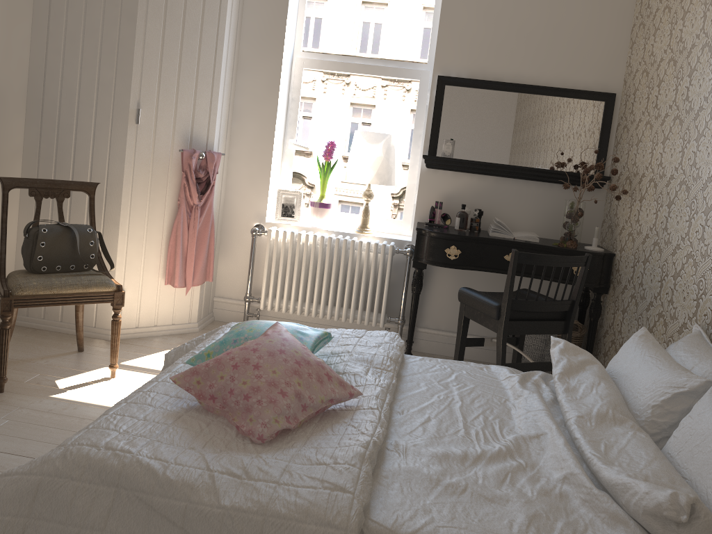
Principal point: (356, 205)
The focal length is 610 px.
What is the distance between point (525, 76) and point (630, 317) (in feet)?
5.04

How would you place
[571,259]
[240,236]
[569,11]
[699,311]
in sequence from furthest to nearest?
[240,236] → [569,11] → [571,259] → [699,311]

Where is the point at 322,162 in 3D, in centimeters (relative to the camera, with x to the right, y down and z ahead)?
(-23, -29, 416)

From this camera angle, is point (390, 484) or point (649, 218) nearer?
point (390, 484)

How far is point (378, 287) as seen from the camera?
12.3 ft

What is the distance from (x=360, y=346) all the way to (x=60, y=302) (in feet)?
4.92

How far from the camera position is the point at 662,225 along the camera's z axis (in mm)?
2772

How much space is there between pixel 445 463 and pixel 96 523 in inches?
30.7

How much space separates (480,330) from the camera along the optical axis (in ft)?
12.6

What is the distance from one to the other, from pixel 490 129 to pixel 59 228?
2448mm

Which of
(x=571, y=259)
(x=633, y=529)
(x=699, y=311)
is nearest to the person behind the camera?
(x=633, y=529)

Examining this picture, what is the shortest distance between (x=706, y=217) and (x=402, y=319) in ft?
6.27

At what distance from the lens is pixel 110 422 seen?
1450 mm

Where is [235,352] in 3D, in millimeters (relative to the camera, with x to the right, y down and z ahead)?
(-321, 393, 1633)

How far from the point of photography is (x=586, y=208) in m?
3.72

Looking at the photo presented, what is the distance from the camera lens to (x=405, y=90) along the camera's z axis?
406 cm

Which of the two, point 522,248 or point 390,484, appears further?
point 522,248

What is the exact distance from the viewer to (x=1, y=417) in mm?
2441

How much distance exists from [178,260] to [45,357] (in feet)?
2.73

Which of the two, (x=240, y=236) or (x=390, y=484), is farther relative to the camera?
(x=240, y=236)

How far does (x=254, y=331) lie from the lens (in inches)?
74.0

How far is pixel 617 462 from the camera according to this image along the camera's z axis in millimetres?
1483

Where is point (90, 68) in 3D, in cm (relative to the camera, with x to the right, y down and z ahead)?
(-146, -75, 337)
